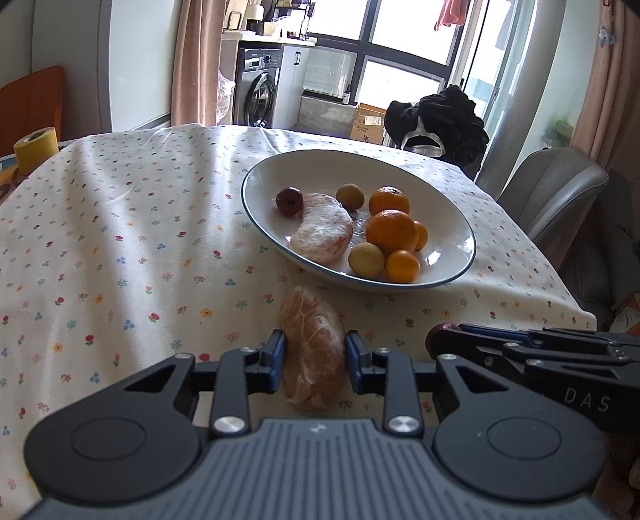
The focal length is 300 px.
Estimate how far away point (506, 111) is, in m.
0.961
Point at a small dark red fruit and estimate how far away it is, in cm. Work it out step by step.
Position in the image: (290, 199)
Endpoints: (279, 210), (300, 191)
Apparent span = sqrt((300 - 279)**2 + (210 - 191)**2) = 28 px
Actual span ~ 2.5 cm
Distance from the camera = focal length * actual span / apparent span = 300 * 2.5 / 28 = 26.8 cm
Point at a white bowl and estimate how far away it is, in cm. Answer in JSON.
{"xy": [447, 255], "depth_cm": 23.9}
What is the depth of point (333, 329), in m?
0.139
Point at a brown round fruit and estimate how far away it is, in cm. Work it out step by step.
Position in the image: (350, 195)
Endpoints: (341, 186), (360, 207)
Apparent span = sqrt((360 - 341)**2 + (207 - 186)**2) = 28 px
Actual span ~ 2.8 cm
Distance from the camera = focal length * actual span / apparent span = 300 * 2.8 / 28 = 30.0 cm
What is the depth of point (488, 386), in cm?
7.3
